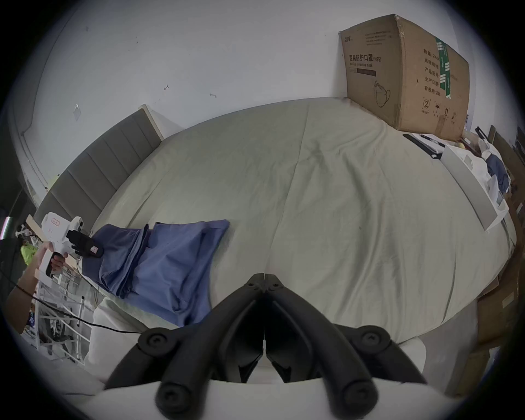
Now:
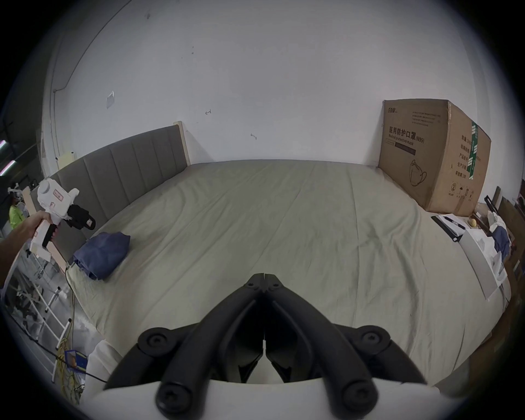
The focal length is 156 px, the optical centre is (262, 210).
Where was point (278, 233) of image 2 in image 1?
[222, 168]
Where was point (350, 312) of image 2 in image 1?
[275, 223]
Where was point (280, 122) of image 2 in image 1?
[234, 75]
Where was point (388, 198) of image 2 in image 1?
[348, 120]
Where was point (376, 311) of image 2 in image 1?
[308, 221]
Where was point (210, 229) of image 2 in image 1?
[171, 182]
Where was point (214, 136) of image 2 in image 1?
[178, 107]
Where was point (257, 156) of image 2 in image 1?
[222, 112]
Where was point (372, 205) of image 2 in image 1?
[326, 127]
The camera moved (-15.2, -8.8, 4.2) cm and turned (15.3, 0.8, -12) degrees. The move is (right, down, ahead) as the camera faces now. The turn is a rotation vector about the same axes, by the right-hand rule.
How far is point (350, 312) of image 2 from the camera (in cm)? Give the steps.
Match in image 1: (275, 223)
Lens distortion: too large to triangulate
Depth by eye ≈ 21.0 cm
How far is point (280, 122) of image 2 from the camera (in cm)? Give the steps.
Match in image 1: (234, 75)
Lens distortion: too large to triangulate
Depth by eye ≈ 94.0 cm
